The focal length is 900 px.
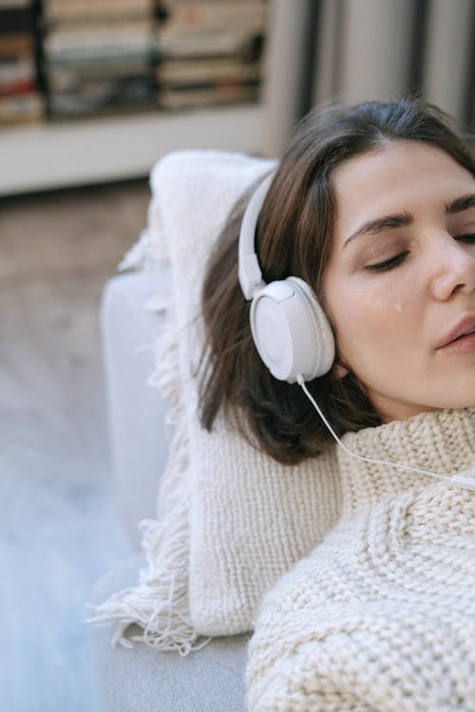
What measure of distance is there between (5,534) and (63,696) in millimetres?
400

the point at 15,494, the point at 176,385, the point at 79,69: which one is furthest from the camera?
the point at 79,69

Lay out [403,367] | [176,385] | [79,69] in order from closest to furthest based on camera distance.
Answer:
[403,367] < [176,385] < [79,69]

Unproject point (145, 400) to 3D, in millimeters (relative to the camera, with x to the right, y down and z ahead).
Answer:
(-142, 68, 1387)

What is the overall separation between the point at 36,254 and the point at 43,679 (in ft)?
5.01

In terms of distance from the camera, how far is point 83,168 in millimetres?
3010

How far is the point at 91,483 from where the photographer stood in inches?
73.5

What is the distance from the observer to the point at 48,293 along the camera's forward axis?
99.4 inches

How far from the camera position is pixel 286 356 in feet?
3.35

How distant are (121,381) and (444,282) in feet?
2.26

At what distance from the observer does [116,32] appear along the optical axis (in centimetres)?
280

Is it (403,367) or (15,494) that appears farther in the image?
(15,494)

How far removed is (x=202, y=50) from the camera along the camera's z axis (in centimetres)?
292

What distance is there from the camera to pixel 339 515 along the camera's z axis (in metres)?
1.14

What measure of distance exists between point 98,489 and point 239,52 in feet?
5.69

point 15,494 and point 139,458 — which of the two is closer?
point 139,458

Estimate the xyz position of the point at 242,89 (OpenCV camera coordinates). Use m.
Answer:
(0.02, -0.91, 3.07)

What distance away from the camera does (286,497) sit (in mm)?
1125

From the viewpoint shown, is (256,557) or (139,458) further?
(139,458)

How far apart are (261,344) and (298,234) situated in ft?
0.47

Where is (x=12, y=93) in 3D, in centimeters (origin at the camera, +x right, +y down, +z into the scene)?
(-70, -82, 281)

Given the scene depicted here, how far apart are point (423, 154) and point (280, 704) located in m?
0.63

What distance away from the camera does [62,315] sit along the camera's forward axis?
2426 millimetres
